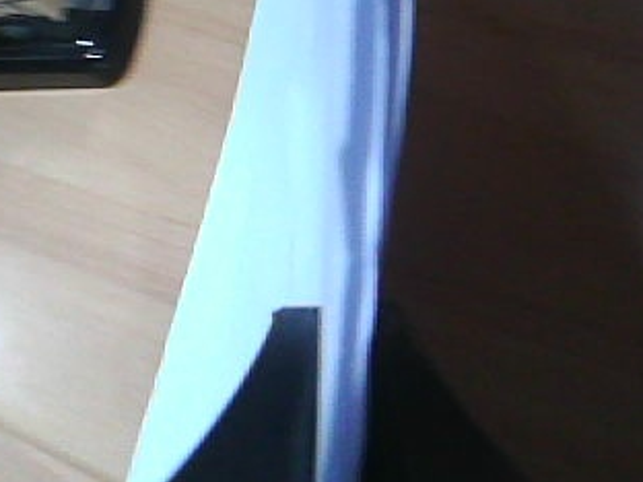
Query: Depth to the surface at (85,295), please. (in millimetres)
Result: The depth is 289 millimeters.
Query: For the surface at (178,19) and the surface at (571,52), whose distance to the camera is larger?
Result: The farther one is the surface at (178,19).
Query: If you measured from the camera, how much farther would the surface at (128,110) be than the surface at (334,373) in millimetres?
Result: I'd say 199 millimeters.
